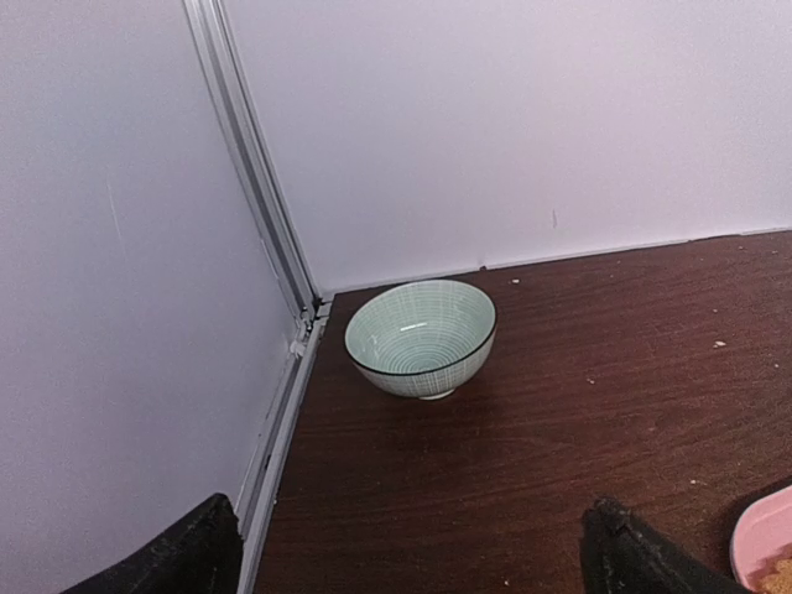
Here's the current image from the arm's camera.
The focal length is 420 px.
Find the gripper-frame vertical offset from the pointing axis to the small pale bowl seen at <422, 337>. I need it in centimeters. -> 7.0 down
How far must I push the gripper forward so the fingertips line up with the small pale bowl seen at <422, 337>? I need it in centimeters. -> 23.1
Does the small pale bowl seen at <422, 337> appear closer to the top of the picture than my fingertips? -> yes
